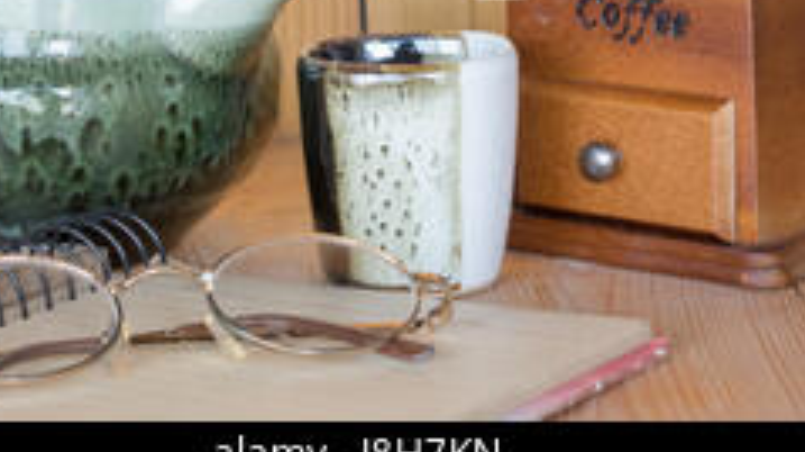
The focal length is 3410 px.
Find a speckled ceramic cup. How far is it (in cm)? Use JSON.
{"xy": [415, 146], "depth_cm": 83.8}
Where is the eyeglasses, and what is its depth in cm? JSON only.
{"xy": [92, 308], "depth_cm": 80.0}
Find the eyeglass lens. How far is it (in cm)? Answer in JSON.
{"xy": [8, 322], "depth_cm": 79.3}
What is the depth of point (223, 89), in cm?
85.3
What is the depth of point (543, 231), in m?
0.887
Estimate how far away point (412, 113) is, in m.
0.837
